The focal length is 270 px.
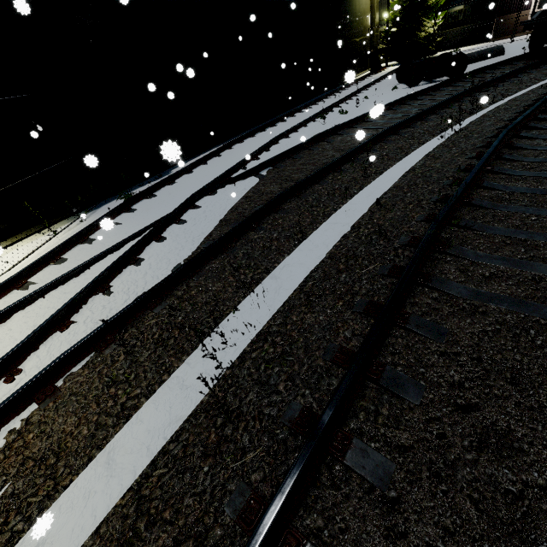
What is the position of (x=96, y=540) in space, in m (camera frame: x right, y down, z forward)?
(-1.30, 1.96, 2.01)

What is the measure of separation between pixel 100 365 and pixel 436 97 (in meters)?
14.0

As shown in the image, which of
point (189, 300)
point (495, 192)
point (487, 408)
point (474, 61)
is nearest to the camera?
point (487, 408)

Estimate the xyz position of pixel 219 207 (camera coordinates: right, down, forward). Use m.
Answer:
(-1.23, -1.50, 6.20)

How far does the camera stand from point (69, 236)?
6.53 m

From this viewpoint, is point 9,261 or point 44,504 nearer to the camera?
point 44,504

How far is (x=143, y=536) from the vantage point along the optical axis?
1933mm

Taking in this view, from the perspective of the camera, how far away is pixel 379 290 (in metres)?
3.24

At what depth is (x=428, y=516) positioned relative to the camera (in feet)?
5.53

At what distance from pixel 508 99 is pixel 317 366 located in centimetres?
1168

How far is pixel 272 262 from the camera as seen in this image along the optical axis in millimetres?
4324

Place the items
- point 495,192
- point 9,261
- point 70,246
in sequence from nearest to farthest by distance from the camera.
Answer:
point 495,192, point 70,246, point 9,261

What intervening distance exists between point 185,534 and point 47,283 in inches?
179

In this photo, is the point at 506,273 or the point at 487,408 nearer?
the point at 487,408

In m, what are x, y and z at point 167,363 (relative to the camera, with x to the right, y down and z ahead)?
(-1.23, 1.04, 3.15)

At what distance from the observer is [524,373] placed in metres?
2.22

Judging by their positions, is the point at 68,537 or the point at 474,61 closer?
the point at 68,537

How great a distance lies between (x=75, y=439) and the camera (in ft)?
8.59

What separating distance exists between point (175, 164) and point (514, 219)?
441 inches

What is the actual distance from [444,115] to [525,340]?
8.87m

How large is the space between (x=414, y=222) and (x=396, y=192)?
1388 millimetres

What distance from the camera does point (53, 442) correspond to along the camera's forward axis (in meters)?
2.61

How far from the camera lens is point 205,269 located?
4340mm
